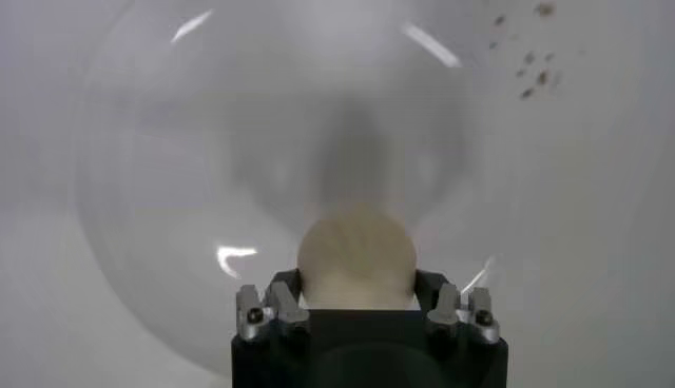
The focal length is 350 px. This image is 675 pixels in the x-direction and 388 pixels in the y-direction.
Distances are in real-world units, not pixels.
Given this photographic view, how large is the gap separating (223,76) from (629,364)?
436 millimetres

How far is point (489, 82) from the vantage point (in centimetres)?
28.1

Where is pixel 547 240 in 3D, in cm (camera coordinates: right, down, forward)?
(18.0, 4.0, 30.0)

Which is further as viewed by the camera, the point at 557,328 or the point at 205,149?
the point at 557,328

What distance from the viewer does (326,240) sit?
229 millimetres

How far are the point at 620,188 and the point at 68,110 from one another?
45.3 centimetres

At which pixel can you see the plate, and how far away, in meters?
[158, 189], 0.258 meters

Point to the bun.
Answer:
(358, 255)

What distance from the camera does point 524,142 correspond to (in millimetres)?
290

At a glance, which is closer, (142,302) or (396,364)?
(396,364)

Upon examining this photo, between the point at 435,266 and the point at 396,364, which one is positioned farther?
the point at 435,266

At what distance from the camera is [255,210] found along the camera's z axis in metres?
0.27

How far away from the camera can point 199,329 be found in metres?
0.27

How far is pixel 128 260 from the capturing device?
0.853 feet

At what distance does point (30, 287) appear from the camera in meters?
0.25

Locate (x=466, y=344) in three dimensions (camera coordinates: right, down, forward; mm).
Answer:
(53, 63, 145)

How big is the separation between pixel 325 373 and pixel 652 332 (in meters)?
0.36

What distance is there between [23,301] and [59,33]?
0.646 feet

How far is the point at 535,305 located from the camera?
30.3 centimetres
